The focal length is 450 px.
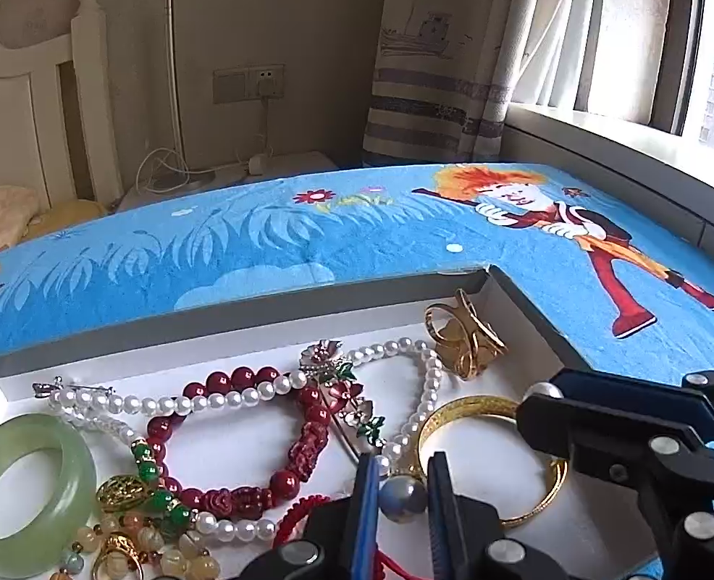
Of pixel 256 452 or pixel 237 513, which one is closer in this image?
pixel 237 513

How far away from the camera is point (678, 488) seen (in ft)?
0.222

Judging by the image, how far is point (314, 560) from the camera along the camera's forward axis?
0.236 ft

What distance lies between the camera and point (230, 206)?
1.342 feet

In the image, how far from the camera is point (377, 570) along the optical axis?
11.4cm

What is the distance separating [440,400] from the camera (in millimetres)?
195

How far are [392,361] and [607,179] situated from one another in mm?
447

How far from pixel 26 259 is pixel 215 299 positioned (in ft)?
0.839

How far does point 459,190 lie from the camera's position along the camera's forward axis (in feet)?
1.448

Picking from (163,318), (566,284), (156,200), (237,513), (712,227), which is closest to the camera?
(237,513)

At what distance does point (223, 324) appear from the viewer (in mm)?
213

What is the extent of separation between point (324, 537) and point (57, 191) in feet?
3.894

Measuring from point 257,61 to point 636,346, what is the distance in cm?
105.6

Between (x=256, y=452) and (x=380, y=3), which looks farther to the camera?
(x=380, y=3)

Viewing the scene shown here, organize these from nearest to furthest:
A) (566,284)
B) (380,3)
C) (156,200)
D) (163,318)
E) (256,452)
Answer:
(256,452) → (163,318) → (566,284) → (156,200) → (380,3)

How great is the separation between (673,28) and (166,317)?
1.044 metres

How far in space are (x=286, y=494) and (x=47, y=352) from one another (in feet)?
0.495

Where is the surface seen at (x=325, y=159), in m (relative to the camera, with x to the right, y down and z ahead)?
(-0.083, -0.328, 1.090)

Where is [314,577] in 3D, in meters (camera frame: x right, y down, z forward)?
(-0.009, 0.052, 0.070)

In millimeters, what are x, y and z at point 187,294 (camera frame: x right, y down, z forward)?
(-111, 0, 278)

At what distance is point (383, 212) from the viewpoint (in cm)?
38.5

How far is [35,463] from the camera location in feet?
0.517

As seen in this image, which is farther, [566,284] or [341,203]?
[341,203]
